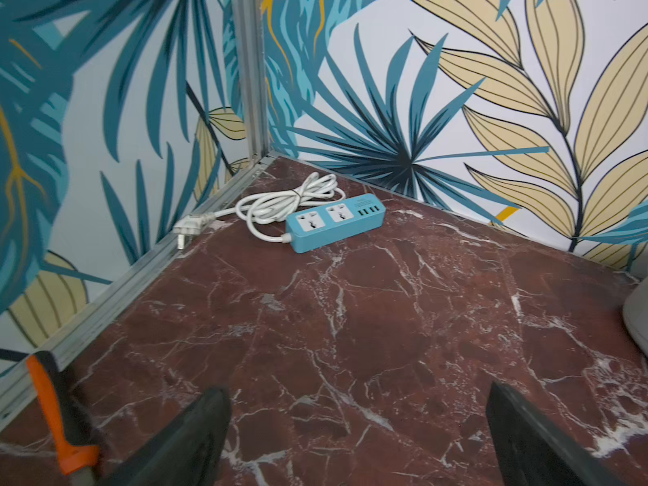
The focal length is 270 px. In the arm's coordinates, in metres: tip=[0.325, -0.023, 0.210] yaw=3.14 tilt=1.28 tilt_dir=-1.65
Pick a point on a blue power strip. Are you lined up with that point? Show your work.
Blue power strip: at (316, 227)
Where the gripper would land if it went straight down: (304, 481)
Error right in the image ≈ -0.021 m, after correcting for the viewing angle (in raw pixels, the point is right of the landing spot)
Error up in the image ≈ 0.262 m
Image right, in the arm's axes = (cos(yaw), sin(yaw)) = (cos(3.14), sin(3.14)) = (-1.000, 0.002)
Image up, in the arm's axes = (-sin(yaw), cos(yaw)) = (-0.002, -1.000)
Move = error right × image right + error up × image up = -0.021 × (-1.000, 0.002) + 0.262 × (-0.002, -1.000) = (0.020, -0.262) m
Target = tip + move = (0.325, -0.023) + (0.020, -0.262) = (0.345, -0.285) m
Distance to move = √(0.020² + (-0.262)²) = 0.263 m
Lined up (within 0.02 m)? 0.263 ≥ 0.02, so no
